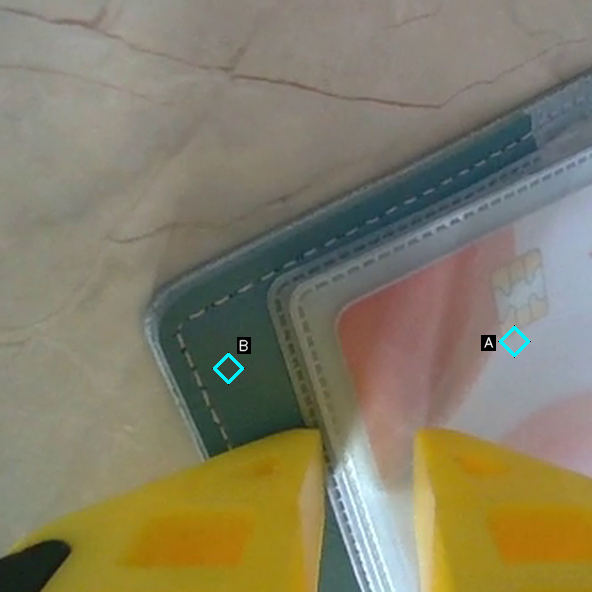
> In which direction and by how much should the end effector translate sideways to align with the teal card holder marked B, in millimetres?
left: 16 millimeters
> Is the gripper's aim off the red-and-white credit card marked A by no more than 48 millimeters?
yes
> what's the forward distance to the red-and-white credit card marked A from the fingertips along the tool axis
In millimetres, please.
around 18 millimeters
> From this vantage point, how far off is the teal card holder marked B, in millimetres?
around 83 millimeters
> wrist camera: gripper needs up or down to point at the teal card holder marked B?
up
